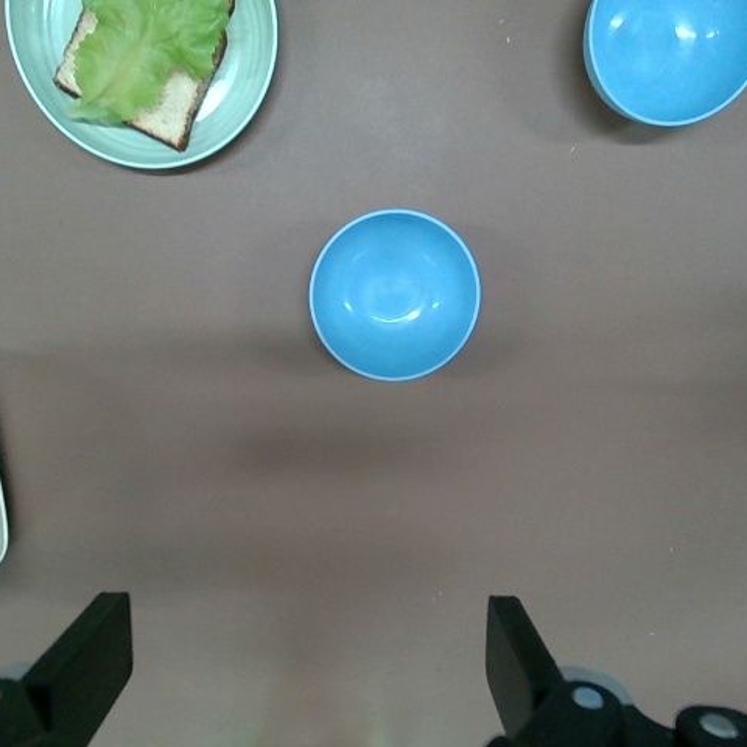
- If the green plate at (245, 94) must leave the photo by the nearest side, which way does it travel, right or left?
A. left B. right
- A
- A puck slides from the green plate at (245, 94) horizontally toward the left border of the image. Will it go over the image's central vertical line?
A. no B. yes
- A
